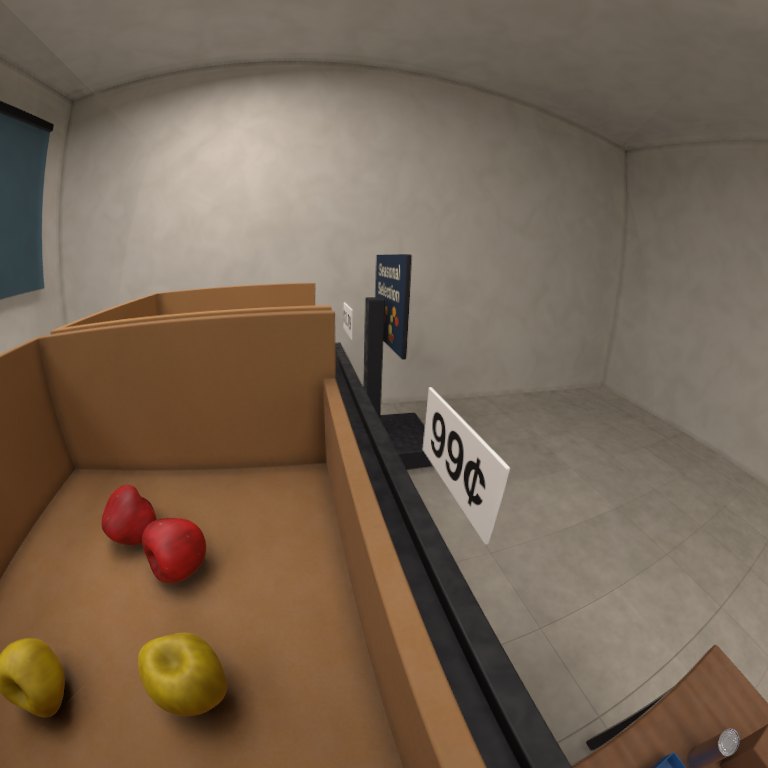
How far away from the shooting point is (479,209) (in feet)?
10.993

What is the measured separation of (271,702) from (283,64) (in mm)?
4249

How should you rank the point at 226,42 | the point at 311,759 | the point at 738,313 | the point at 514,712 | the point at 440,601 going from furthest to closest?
the point at 738,313 → the point at 226,42 → the point at 440,601 → the point at 514,712 → the point at 311,759

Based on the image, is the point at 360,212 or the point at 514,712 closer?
the point at 514,712

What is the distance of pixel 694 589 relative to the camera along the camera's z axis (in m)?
1.256

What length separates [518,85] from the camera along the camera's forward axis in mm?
2555

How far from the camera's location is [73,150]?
1.960 m

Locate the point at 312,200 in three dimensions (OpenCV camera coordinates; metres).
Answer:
(-0.690, -1.771, 2.946)

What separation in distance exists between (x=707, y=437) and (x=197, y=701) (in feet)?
16.312

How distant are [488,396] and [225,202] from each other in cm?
372.1

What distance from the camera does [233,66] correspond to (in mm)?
2166

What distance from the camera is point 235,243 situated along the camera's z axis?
291.1cm

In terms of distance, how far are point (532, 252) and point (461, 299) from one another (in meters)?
1.133

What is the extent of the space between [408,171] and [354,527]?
3534 mm

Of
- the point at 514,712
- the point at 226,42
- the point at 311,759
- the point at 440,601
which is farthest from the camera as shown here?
the point at 226,42

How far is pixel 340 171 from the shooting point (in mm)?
2898

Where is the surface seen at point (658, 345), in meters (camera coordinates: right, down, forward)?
(3.742, -0.525, 3.623)

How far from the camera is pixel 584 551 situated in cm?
177.6

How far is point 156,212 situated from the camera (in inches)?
101.07

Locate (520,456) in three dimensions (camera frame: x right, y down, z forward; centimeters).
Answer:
(123.3, 65.5, 289.3)

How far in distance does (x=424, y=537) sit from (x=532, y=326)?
13.092ft

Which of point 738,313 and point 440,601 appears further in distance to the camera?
point 738,313

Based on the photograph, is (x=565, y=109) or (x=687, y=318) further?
(x=687, y=318)
